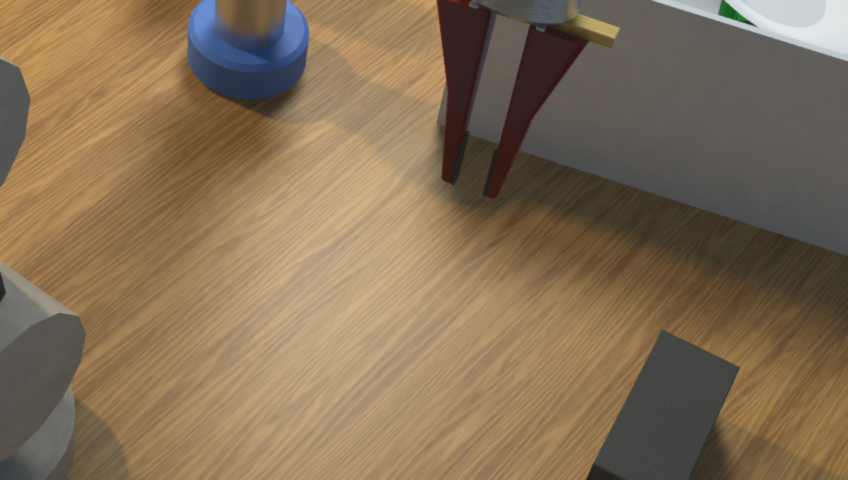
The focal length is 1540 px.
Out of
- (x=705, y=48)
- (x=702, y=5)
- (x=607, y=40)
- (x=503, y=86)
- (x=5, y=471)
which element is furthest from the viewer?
(x=702, y=5)

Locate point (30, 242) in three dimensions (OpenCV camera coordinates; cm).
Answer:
(-25.7, 0.2, 100.4)

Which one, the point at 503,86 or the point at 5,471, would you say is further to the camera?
the point at 503,86

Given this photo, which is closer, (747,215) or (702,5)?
(747,215)

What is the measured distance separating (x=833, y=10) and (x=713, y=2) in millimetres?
123

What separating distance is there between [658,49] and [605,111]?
7.1 cm

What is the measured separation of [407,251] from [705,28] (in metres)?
0.247

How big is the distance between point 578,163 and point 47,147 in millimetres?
375

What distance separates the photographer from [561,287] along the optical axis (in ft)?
3.427

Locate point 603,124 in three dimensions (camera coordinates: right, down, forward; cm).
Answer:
(12.6, -8.1, 107.5)

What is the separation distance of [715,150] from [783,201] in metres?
0.064

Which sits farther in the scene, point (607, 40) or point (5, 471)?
point (5, 471)

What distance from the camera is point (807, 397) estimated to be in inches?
40.01

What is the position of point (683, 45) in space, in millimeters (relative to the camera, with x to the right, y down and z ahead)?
(169, -127, 1003)

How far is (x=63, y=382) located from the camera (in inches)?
33.28

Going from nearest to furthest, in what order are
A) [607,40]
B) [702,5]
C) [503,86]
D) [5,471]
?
[607,40]
[5,471]
[503,86]
[702,5]

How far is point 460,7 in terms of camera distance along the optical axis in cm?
74.4

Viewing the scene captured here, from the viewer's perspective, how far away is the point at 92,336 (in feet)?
3.169

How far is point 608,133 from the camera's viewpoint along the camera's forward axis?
108.0cm

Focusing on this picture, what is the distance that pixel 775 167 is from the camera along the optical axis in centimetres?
105.8

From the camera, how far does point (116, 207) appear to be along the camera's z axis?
1.033 meters

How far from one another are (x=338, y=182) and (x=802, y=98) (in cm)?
32.0

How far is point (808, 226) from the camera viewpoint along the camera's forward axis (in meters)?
1.090
